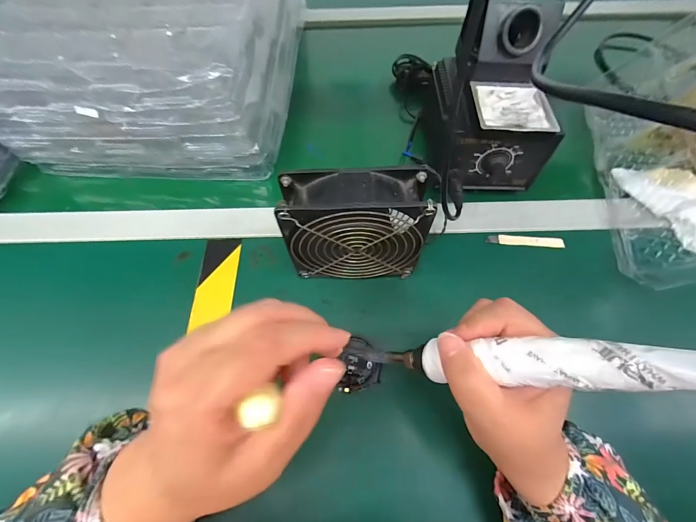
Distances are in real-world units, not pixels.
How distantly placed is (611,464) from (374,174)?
0.25 m

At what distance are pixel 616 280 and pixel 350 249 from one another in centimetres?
29.3

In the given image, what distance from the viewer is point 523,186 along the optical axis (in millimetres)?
366

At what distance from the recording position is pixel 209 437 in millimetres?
115

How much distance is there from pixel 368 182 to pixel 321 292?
13.5 centimetres

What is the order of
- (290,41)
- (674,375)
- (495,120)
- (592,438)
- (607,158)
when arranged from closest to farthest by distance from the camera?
(674,375), (592,438), (495,120), (607,158), (290,41)

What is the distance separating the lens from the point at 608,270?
32.8 centimetres

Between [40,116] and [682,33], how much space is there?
75.0 cm

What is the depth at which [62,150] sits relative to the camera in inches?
14.32

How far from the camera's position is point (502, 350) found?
15.9 centimetres

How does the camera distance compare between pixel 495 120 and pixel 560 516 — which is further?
pixel 495 120

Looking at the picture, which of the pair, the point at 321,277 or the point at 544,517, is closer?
the point at 544,517

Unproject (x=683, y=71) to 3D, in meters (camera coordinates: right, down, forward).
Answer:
(0.390, -0.220, 0.355)

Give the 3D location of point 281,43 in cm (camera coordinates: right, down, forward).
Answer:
(-9.2, -30.3, 42.4)

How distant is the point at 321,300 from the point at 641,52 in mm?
513

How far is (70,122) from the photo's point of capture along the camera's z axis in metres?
0.32

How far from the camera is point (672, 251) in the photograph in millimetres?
296

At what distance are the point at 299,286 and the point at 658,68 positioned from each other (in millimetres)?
514

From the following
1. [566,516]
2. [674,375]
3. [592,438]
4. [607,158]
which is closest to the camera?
[674,375]

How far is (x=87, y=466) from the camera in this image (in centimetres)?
15.8

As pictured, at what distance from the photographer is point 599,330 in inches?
13.70

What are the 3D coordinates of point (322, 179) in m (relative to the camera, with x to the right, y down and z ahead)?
(-0.019, -0.063, 0.236)

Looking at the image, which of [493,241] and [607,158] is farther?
[607,158]
